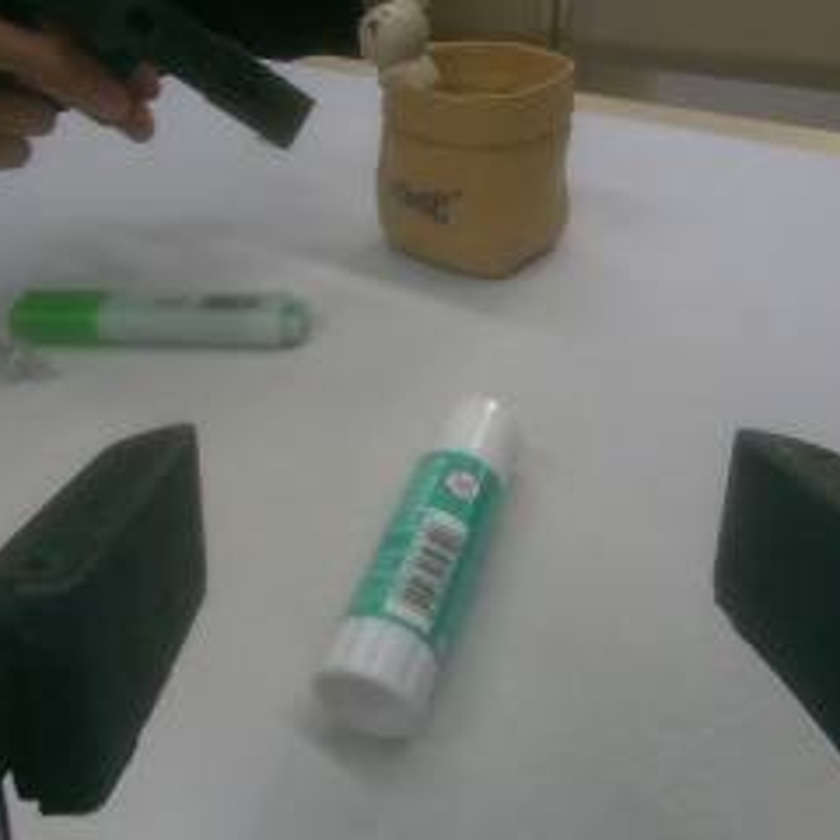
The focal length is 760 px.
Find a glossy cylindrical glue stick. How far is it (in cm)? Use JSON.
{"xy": [372, 680], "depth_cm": 15.9}
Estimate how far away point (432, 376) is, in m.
0.28
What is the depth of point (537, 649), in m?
0.19
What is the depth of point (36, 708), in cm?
6.5
